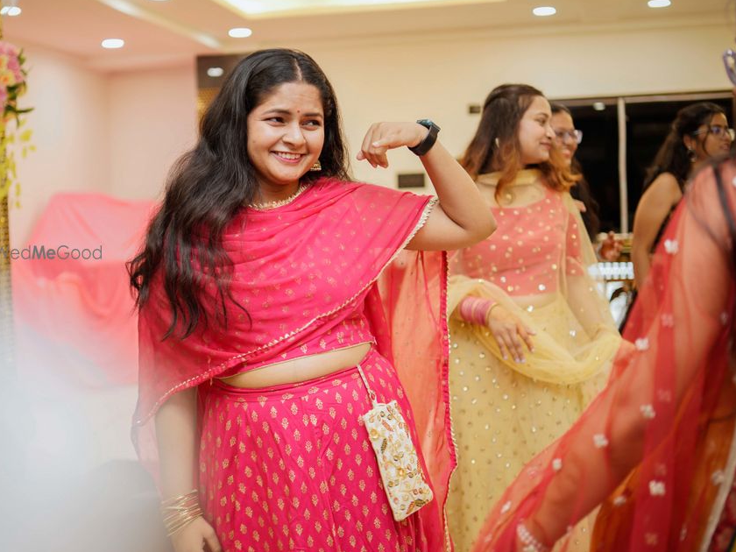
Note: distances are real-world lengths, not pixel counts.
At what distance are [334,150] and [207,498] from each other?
748mm

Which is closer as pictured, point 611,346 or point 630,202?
point 611,346

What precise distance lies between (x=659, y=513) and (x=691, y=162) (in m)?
2.54

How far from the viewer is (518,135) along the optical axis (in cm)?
275

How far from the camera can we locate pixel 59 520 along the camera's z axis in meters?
2.09

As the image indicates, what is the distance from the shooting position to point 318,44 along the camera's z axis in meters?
8.17

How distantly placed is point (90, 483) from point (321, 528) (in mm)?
822

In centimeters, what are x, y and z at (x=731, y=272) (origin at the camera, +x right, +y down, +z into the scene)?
(39, 0, 93)

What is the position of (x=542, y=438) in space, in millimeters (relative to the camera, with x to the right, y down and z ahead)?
(530, 493, 2612)

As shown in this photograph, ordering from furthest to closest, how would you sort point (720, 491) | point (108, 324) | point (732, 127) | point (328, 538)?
1. point (732, 127)
2. point (108, 324)
3. point (328, 538)
4. point (720, 491)

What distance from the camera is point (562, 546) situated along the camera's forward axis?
115 centimetres

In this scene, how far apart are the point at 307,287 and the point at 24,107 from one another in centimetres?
637

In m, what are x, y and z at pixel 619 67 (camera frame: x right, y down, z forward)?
(2.24, -1.87, 7.69)

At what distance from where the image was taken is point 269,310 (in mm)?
1566

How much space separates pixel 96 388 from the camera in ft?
19.7

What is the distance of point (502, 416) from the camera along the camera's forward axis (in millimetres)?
2668

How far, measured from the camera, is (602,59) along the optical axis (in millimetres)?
7715

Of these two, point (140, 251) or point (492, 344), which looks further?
point (492, 344)

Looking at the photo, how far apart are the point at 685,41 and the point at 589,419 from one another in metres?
7.34

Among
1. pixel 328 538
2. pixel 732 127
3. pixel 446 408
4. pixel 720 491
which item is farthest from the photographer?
pixel 732 127

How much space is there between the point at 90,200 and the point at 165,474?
6599 millimetres

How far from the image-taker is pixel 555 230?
2.74 m

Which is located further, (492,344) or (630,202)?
(630,202)
